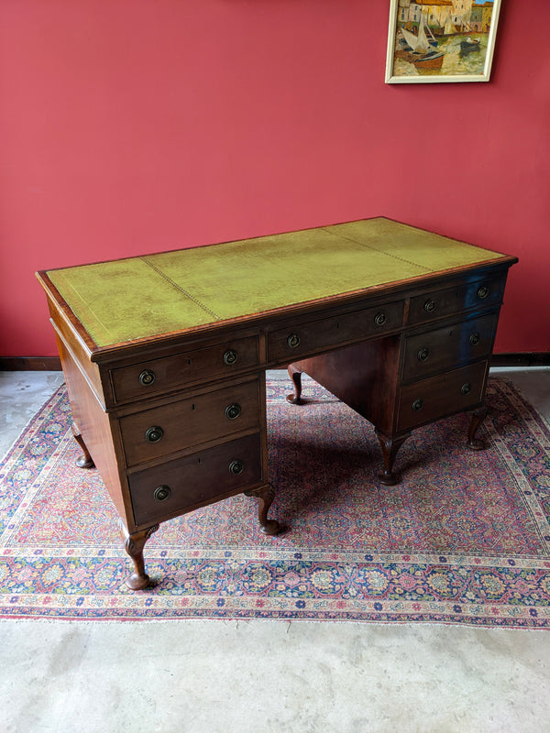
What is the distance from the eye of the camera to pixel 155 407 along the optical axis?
188 centimetres

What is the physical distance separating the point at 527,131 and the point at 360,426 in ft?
6.05

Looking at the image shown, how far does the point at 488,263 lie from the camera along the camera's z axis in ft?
7.82

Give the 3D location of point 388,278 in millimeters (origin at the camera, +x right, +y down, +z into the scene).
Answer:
(437, -342, 2223)

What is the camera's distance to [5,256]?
336 centimetres

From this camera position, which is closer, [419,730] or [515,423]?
[419,730]

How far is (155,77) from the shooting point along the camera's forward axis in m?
2.97

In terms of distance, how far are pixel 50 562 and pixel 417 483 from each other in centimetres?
162

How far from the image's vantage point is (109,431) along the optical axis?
1.84m

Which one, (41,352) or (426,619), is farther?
(41,352)

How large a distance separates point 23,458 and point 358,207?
227 centimetres

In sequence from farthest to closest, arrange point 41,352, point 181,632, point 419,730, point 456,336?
point 41,352 → point 456,336 → point 181,632 → point 419,730

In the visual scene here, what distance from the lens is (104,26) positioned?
2861mm

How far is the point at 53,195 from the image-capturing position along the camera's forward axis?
321 cm

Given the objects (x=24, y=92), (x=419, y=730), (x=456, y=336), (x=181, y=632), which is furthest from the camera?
(x=24, y=92)

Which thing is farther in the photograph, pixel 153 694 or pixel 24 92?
pixel 24 92

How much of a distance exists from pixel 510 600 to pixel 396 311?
1.15 m

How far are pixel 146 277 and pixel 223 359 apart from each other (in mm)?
548

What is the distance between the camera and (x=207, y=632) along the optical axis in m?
1.99

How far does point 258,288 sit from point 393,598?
4.07 ft

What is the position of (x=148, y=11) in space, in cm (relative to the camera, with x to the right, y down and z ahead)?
(-62, -176, 285)

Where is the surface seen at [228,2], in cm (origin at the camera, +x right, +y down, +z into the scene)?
(-23, -181, 286)

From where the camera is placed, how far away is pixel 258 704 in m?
1.76
